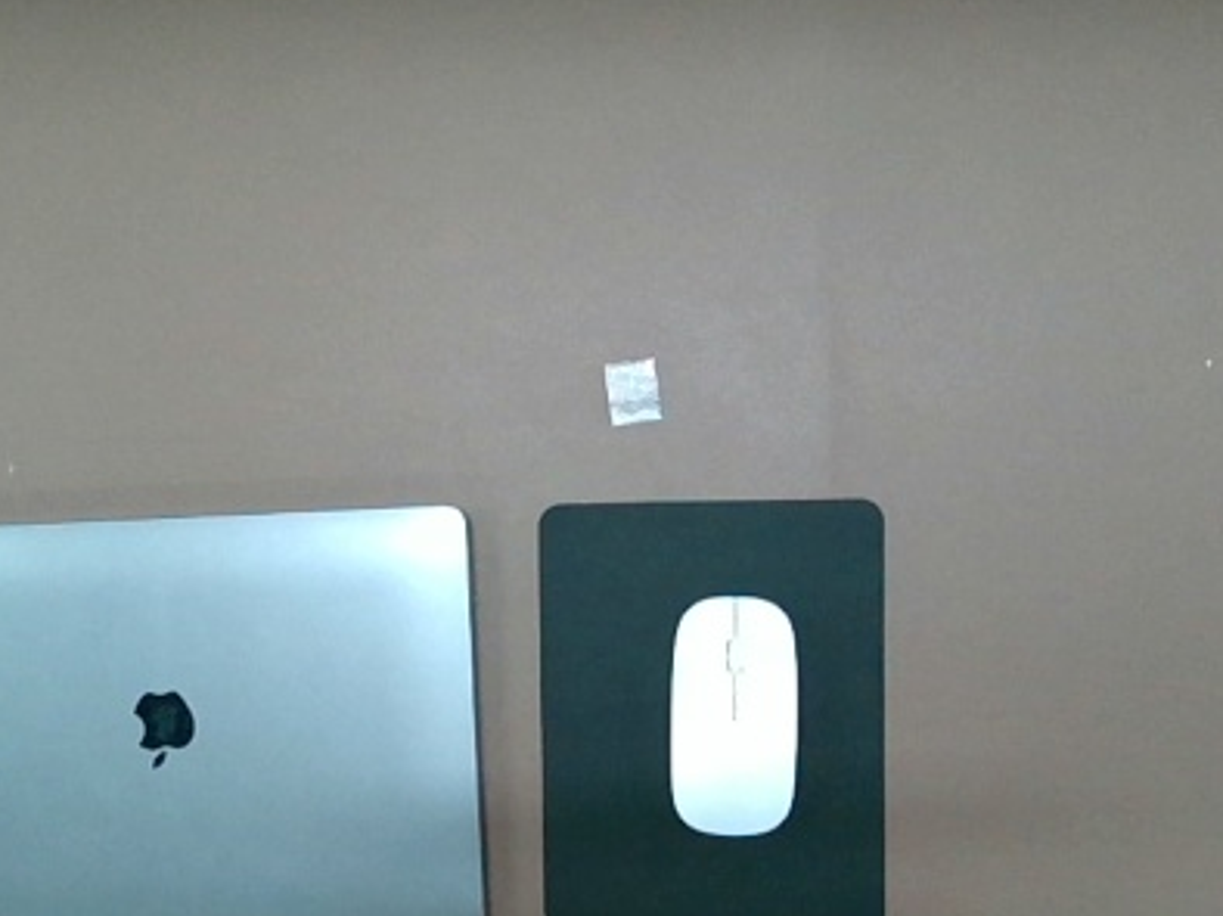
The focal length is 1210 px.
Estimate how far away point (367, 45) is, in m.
0.577
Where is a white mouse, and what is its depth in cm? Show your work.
Position in the image: (734, 678)
Edges: (734, 597), (734, 836)
Apparent size = 836 - 597 = 239 px
Actual size ~ 11.5 cm
Depth = focal length * actual size / apparent size = 1210 * 11.5 / 239 = 58.2 cm
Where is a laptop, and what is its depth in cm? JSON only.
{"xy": [169, 728], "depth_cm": 59.1}
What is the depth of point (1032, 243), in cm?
55.3
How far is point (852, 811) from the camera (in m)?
0.571
